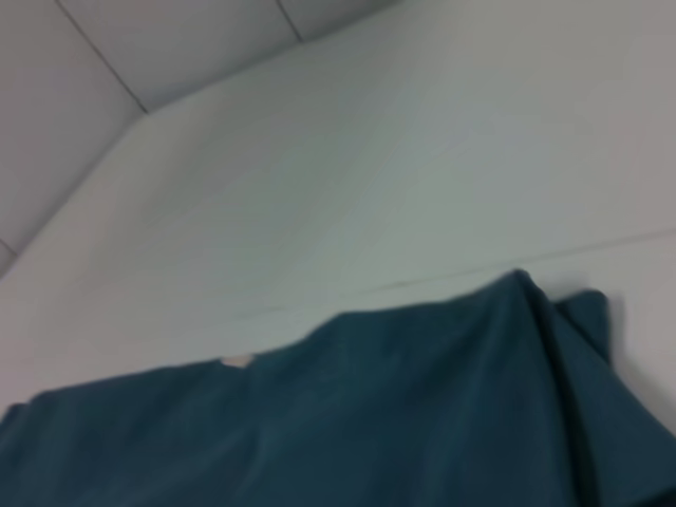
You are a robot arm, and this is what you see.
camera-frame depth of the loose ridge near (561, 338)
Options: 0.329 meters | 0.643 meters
0.329 meters

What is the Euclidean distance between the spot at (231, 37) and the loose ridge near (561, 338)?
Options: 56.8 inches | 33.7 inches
33.7 inches

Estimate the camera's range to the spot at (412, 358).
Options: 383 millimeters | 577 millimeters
383 millimeters

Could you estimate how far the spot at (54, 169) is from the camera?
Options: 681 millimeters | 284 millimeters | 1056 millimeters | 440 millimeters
1056 millimeters

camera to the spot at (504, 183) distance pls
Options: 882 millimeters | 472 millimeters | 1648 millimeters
472 millimeters

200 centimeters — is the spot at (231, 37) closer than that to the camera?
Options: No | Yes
Yes

